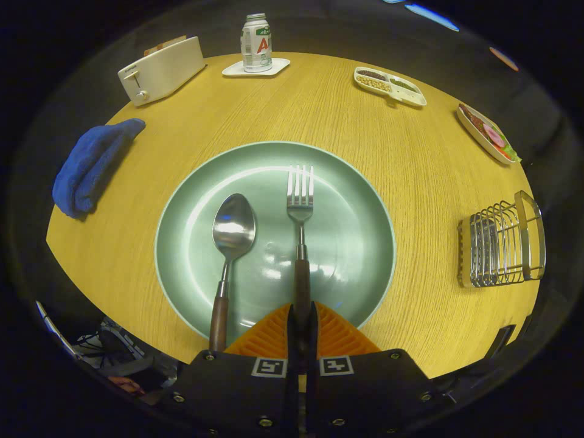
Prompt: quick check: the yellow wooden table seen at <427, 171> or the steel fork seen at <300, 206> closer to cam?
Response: the steel fork

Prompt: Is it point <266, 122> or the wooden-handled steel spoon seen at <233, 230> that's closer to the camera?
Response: the wooden-handled steel spoon seen at <233, 230>

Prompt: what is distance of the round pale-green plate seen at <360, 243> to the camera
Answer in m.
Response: 0.169 m

